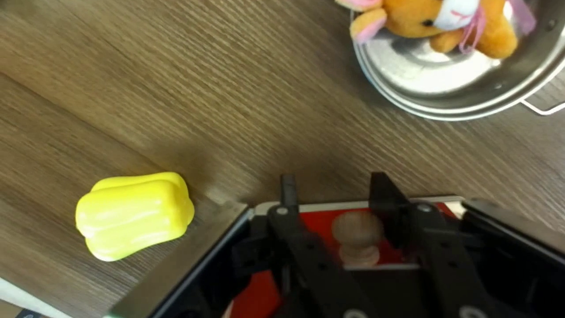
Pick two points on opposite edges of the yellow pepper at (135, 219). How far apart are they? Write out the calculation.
Actual size ≈ 4.8 cm
Opposite edges: (120, 176), (146, 247)
Size in pixels = √((146 − 120)² + (247 − 176)²) = 76 px
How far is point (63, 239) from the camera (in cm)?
24.6
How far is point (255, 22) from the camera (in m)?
0.180
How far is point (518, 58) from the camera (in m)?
0.165
